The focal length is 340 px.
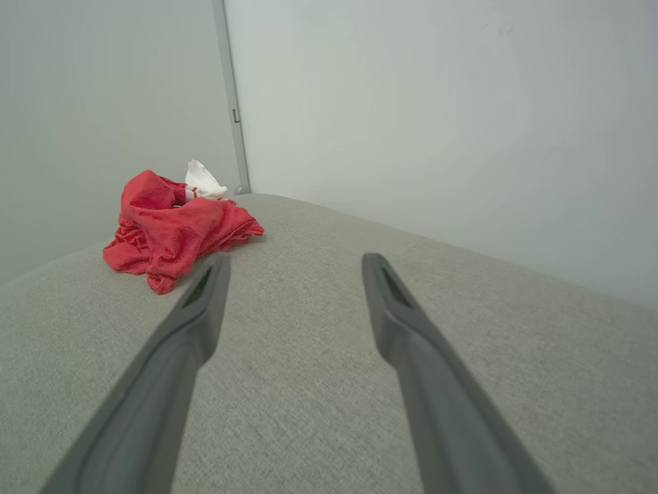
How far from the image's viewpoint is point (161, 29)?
69.4 cm

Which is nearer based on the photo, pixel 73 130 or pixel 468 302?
pixel 468 302

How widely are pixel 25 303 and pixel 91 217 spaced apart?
42.9cm

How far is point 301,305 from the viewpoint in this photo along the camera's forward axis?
31.6 centimetres

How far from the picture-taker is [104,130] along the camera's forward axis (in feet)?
2.198

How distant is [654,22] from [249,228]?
52.2 cm

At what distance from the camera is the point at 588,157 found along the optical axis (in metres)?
0.471

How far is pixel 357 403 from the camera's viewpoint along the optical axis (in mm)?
228

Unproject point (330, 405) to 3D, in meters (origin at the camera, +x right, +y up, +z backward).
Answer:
(0.001, -0.107, -0.226)

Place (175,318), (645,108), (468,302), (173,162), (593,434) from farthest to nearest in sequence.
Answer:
(173,162), (645,108), (468,302), (593,434), (175,318)

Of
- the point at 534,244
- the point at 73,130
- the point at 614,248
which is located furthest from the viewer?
the point at 73,130

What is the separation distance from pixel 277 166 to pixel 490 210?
20.97 inches

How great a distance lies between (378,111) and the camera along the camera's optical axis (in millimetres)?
641

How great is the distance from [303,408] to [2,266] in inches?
29.70

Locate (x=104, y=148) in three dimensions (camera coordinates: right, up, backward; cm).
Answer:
(-49.7, 21.9, -68.2)

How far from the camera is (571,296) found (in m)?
0.347

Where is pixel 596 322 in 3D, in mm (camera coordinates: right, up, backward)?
(231, -66, -308)

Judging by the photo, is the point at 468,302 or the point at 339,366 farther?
the point at 468,302

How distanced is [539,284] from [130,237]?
47.0cm

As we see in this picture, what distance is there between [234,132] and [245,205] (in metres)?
0.444

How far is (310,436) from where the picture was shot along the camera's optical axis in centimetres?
20.9

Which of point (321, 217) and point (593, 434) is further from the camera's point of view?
point (321, 217)

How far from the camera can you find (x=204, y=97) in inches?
32.32
